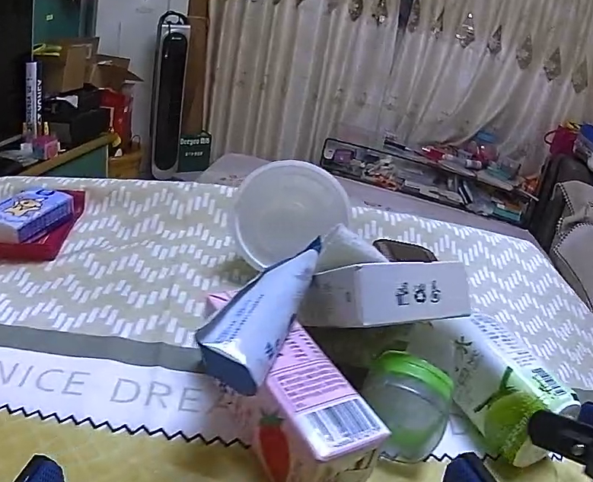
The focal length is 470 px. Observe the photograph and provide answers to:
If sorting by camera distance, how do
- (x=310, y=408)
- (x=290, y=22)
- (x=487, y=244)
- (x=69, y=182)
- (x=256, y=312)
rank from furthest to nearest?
(x=290, y=22), (x=487, y=244), (x=69, y=182), (x=256, y=312), (x=310, y=408)

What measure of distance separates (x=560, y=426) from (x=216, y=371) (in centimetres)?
16.9

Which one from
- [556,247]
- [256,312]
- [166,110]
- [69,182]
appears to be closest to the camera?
[256,312]

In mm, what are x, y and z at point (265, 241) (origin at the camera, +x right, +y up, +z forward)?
(-24, 0, 369)

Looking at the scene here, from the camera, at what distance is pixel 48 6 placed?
1921 mm

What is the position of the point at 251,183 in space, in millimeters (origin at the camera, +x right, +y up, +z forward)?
(-34, 45, 364)

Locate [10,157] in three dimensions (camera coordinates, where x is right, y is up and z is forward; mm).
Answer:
(-1092, 378, 1572)

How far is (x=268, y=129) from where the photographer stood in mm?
2946

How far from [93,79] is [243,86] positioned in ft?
3.50

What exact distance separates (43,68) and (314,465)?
2.08m

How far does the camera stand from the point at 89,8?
2168mm

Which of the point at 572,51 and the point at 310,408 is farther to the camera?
the point at 572,51

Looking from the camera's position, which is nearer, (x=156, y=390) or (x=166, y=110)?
(x=156, y=390)

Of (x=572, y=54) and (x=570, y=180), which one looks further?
(x=572, y=54)

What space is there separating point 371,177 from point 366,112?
554 millimetres

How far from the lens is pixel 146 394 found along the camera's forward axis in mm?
240

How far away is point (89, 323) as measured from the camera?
0.28 m

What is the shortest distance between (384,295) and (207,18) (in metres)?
2.86

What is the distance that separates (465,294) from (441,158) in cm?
254.7

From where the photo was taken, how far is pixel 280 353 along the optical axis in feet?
0.71

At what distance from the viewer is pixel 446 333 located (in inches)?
10.73

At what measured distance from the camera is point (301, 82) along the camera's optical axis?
2820 millimetres

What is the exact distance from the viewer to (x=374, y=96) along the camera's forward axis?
286.7 cm
